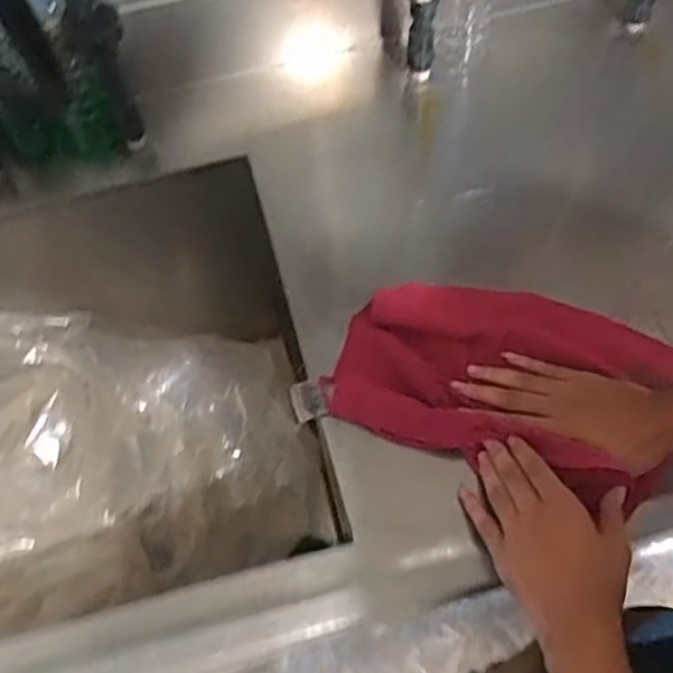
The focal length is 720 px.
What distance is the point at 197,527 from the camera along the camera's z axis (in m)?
0.878

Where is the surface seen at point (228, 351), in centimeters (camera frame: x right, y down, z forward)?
(-14.4, 2.2, 96.5)

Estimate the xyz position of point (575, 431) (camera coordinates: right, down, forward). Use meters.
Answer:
(0.192, 0.077, 0.570)

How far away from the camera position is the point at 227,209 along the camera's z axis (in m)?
0.821

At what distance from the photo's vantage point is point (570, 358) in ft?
2.030

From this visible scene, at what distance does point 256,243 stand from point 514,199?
30.8 centimetres

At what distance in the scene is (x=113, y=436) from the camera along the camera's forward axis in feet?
2.860

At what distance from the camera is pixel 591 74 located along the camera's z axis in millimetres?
906

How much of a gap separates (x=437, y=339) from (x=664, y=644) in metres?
0.303

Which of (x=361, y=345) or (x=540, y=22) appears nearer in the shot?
(x=361, y=345)

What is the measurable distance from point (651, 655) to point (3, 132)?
77.2 centimetres

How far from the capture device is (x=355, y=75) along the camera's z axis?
0.850 metres

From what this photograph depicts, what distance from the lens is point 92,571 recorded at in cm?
69.1

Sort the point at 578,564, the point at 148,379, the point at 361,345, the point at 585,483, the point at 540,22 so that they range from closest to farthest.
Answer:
1. the point at 578,564
2. the point at 585,483
3. the point at 361,345
4. the point at 540,22
5. the point at 148,379

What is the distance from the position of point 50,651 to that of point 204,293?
56.0cm

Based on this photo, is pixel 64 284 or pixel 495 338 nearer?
pixel 495 338

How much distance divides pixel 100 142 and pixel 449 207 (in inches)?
14.65

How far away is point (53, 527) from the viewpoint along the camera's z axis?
2.494ft

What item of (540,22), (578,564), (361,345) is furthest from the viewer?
(540,22)

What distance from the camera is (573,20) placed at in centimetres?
86.9

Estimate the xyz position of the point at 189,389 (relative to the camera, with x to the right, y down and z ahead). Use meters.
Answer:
(-0.199, 0.074, 0.971)

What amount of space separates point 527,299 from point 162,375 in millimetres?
511

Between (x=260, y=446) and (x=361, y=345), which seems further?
(x=260, y=446)
